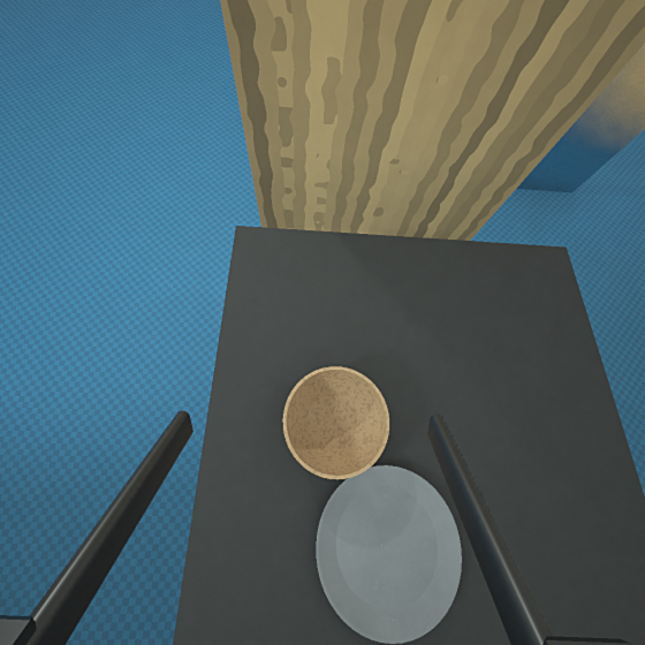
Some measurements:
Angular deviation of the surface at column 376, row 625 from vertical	66°
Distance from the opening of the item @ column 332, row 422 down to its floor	5 cm
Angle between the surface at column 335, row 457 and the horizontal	52°
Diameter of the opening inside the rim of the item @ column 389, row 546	16 cm
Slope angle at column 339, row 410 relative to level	0°
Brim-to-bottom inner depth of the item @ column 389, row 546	1 cm
